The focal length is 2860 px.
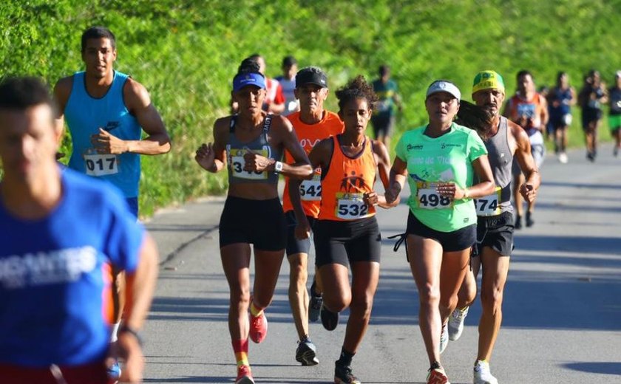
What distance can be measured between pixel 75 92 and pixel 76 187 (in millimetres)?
8157

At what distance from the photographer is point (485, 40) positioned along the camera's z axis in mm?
79812

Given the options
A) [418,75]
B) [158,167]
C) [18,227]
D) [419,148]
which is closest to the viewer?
[18,227]

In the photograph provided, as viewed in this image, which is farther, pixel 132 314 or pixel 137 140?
pixel 137 140

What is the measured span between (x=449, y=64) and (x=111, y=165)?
5624 centimetres

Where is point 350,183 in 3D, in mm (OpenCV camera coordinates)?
(234, -50, 16953)

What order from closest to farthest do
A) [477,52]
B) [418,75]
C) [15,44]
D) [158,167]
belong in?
[15,44] < [158,167] < [418,75] < [477,52]

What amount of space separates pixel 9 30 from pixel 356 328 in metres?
7.79

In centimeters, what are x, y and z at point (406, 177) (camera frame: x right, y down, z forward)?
(60, -9, 1773)

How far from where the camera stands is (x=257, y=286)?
17297mm

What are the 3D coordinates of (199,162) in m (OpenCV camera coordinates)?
(-0.65, -0.18, 16.77)

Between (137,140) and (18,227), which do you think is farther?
(137,140)

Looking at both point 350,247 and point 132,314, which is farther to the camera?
point 350,247

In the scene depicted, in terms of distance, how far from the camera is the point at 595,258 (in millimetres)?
29953

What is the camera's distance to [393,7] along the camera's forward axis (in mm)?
70687

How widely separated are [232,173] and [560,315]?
605cm

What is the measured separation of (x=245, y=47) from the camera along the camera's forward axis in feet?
148

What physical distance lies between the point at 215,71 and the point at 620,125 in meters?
25.1

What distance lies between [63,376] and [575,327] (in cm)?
1258

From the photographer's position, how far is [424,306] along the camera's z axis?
16.2 meters

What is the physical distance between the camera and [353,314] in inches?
658

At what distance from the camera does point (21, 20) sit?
2466 cm

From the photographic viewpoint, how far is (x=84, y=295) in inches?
345
